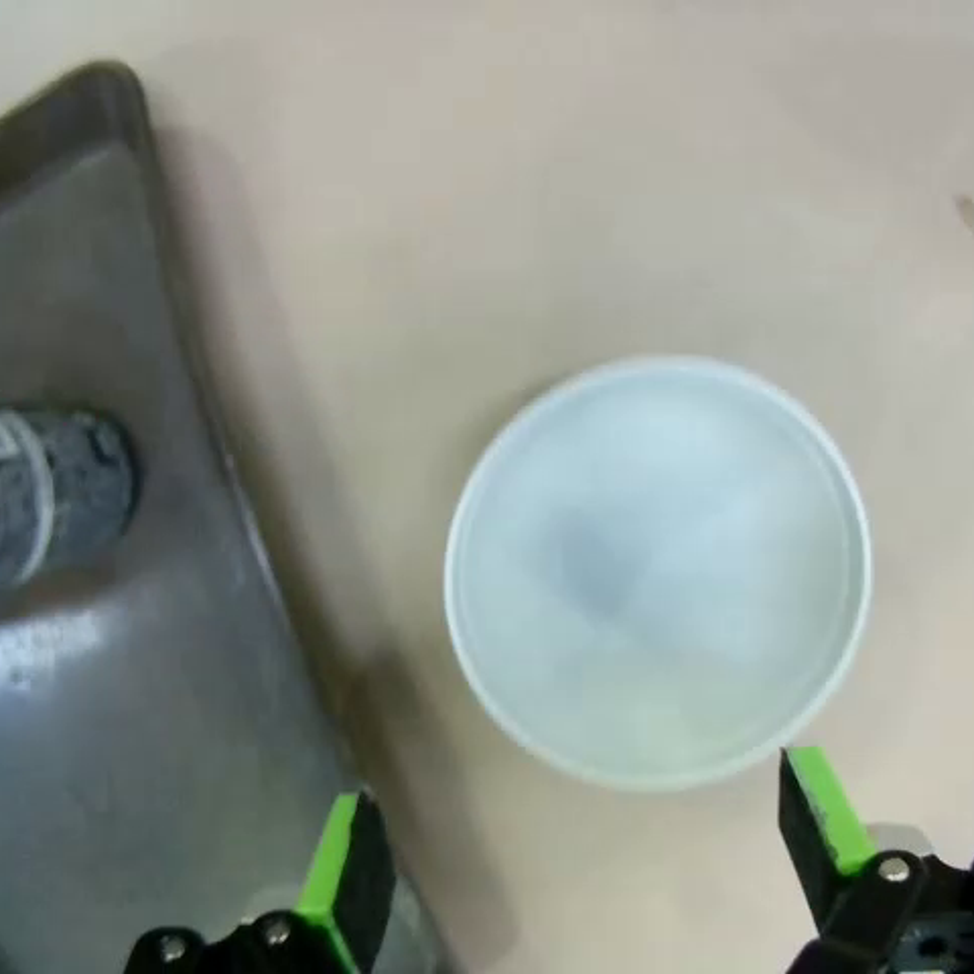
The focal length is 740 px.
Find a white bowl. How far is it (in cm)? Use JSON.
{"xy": [656, 567], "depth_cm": 23.3}
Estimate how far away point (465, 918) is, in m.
0.250
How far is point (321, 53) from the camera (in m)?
0.210
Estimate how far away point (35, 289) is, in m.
0.216
